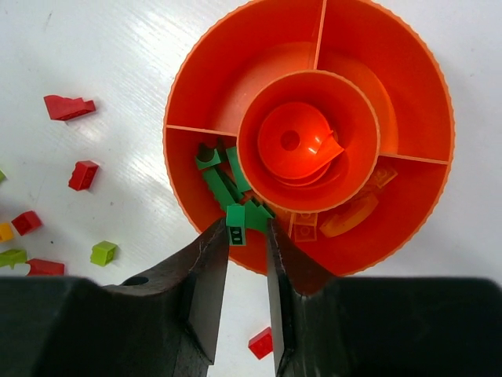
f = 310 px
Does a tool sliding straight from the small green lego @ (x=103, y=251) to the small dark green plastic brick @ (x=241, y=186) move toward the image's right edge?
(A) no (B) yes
B

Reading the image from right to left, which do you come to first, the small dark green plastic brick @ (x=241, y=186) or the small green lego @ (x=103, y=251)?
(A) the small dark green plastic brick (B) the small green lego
A

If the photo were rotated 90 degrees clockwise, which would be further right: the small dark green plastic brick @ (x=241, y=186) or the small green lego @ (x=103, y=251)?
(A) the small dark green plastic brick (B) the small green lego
A

